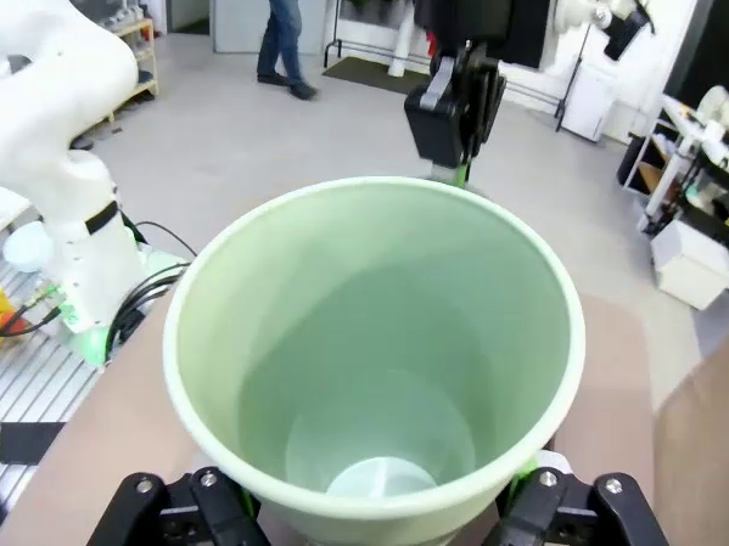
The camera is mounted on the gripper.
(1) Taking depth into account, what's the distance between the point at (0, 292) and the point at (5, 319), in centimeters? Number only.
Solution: 4.3
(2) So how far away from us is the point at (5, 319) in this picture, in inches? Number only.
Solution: 20.4
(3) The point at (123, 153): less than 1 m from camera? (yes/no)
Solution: no
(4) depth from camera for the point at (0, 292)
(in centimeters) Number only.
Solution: 52.2
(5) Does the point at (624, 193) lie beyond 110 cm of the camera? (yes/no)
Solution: yes
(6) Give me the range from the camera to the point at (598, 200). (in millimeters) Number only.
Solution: 2462
